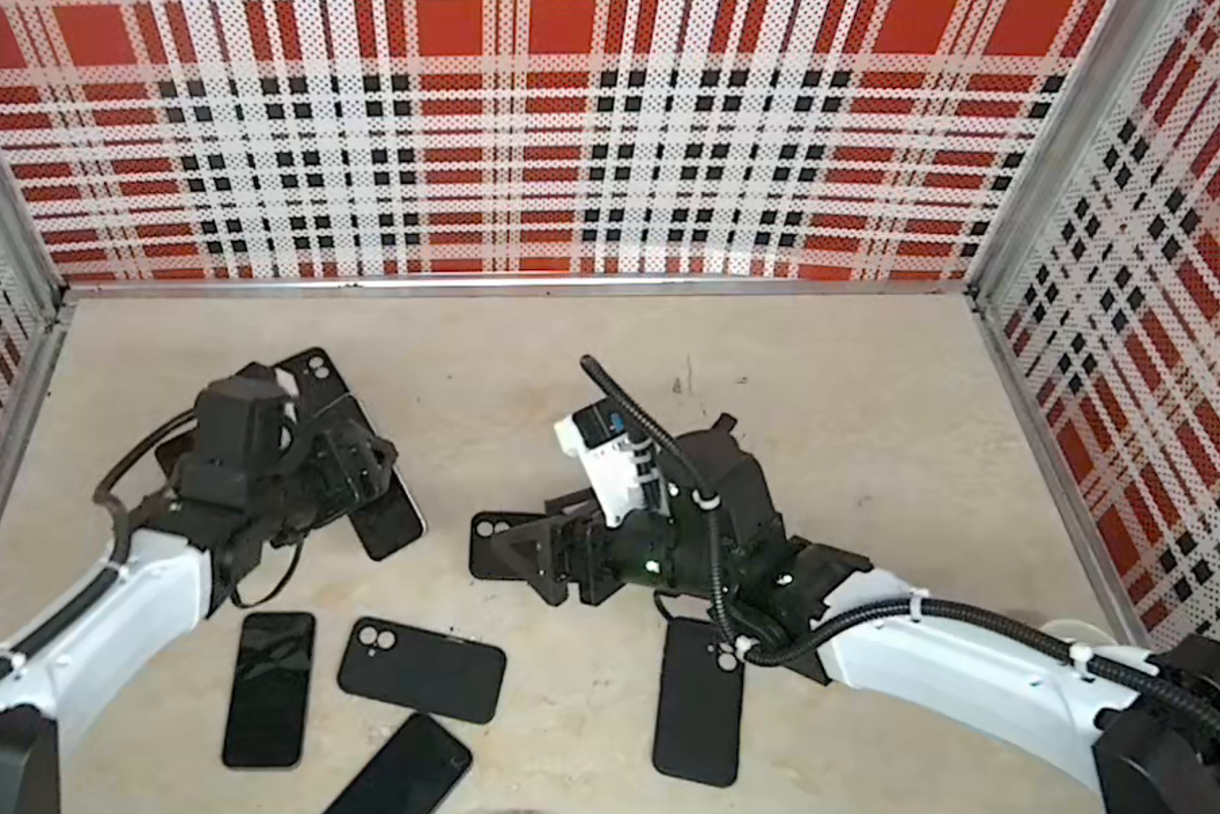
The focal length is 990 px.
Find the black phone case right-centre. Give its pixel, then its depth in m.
(697, 724), 0.883 m
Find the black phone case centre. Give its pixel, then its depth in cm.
(419, 667), 92.0 cm
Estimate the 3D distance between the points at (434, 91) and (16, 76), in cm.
43.9
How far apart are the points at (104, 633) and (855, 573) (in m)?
0.45
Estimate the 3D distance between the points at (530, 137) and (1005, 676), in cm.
78.4
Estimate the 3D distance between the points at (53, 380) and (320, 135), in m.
0.42
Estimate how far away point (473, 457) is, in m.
1.07
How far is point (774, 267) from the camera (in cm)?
127.3
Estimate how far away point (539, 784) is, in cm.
85.3
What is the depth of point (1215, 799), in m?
0.44
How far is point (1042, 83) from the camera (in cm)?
105.6
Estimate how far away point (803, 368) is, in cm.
116.6
